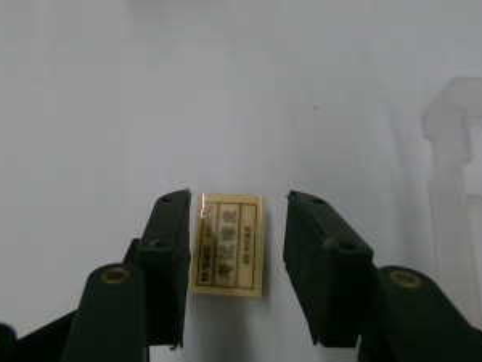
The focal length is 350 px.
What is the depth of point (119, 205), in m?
0.133
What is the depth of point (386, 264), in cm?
11.7
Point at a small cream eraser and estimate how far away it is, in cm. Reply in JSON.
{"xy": [225, 275], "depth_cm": 10.8}
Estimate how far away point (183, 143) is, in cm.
14.0
